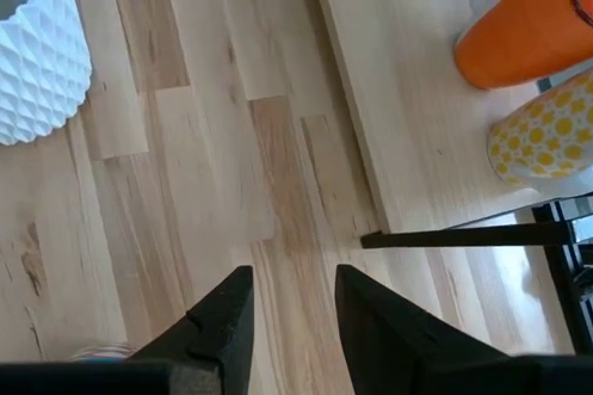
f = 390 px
The gripper should back off from the yellow-spotted mug at pixel (x=563, y=142); which way should it move sideways? Answer: left
Which is it in the photo: is the white handle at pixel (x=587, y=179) up or down from the orange mug at pixel (x=532, y=37)? Answer: down
Seen in this image, does the gripper lie left or right of the orange mug at pixel (x=532, y=37)? Answer: left
Toward which side of the image, left or right, must the white handle move to be horizontally centred? Answer: left
Hey, in this wrist-cam shot, is the yellow-spotted mug at pixel (x=563, y=142) down or up from the orange mug at pixel (x=532, y=37)? Answer: down
